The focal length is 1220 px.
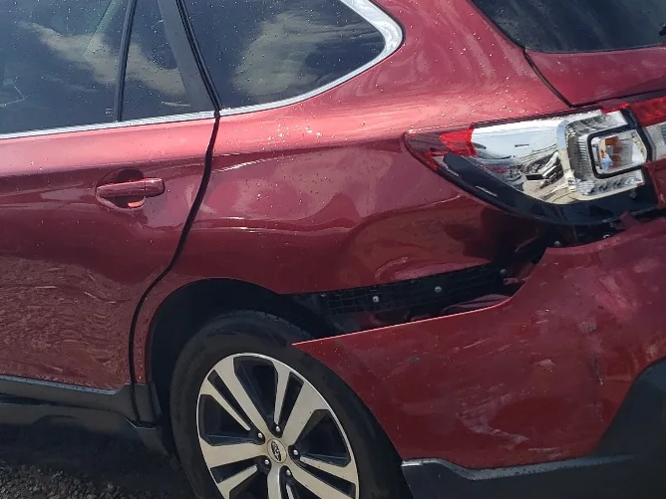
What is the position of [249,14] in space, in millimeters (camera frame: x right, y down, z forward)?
(-213, -600, 3104)

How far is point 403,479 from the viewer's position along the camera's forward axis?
2905mm

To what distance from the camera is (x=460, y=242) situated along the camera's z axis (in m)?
2.58

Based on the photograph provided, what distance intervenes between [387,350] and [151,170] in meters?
0.85

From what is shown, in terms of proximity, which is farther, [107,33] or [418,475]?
[107,33]

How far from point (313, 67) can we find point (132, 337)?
3.08ft

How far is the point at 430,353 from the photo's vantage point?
266 centimetres

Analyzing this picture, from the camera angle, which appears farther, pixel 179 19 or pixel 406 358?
pixel 179 19

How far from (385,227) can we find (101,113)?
3.62ft

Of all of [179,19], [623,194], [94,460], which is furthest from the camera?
[94,460]

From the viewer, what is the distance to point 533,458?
2627 millimetres

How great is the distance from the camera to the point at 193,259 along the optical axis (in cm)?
304

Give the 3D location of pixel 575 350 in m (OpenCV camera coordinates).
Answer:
(0.49, 0.21, 2.49)

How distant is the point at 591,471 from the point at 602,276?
0.43 metres

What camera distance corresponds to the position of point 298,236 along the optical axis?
2.81m

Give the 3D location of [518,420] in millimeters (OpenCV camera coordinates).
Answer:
(397, 367, 2613)

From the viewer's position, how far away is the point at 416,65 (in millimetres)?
2718

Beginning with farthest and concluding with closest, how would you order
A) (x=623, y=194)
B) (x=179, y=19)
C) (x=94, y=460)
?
(x=94, y=460) → (x=179, y=19) → (x=623, y=194)

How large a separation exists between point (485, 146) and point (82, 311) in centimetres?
142

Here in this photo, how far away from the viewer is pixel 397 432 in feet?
9.13

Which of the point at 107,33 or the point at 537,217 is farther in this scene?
the point at 107,33

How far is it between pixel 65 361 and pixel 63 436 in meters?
1.08

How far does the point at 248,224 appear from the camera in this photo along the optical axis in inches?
114
